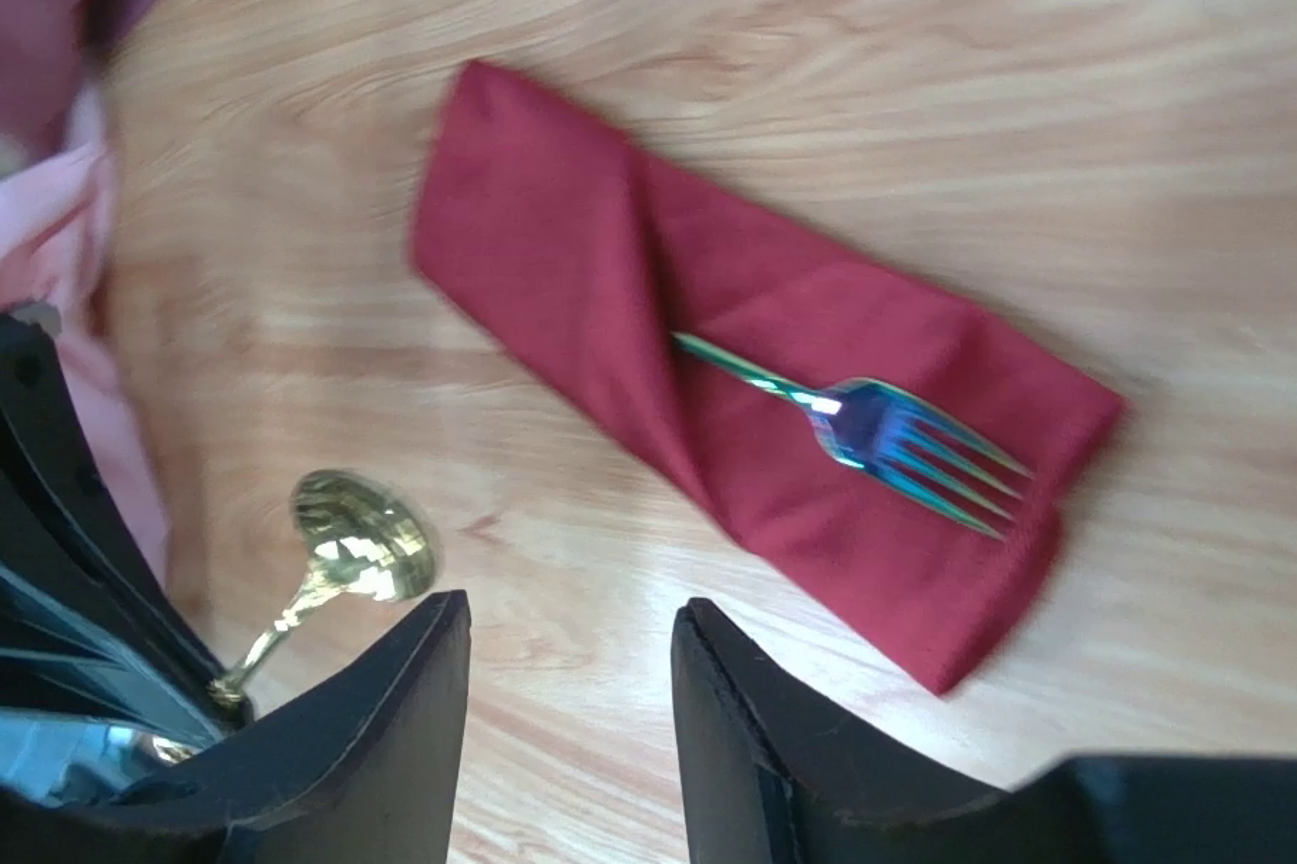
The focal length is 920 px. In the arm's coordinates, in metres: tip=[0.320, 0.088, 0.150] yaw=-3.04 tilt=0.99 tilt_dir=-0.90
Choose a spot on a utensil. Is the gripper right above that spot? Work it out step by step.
Utensil: at (887, 433)
Spot straight below the gripper: (873, 529)
Offset right in the picture: about 0.004 m
Offset up in the picture: about 0.025 m
Picture right, in the arm's axes = (cos(yaw), sin(yaw)) = (cos(-3.04), sin(-3.04)) = (-0.995, -0.101)
Picture up, in the arm's axes = (-sin(yaw), cos(yaw)) = (0.101, -0.995)
Move = offset right * picture right + offset up * picture up = 0.004 * (-0.995, -0.101) + 0.025 * (0.101, -0.995) = (-0.001, -0.025) m
Goal = tip + move = (0.320, 0.088) + (-0.001, -0.025) = (0.319, 0.063) m
Length of the move = sqrt((-0.001)^2 + (-0.025)^2) = 0.025 m
Lined up (within 0.02 m)? 0.025 >= 0.02, so no
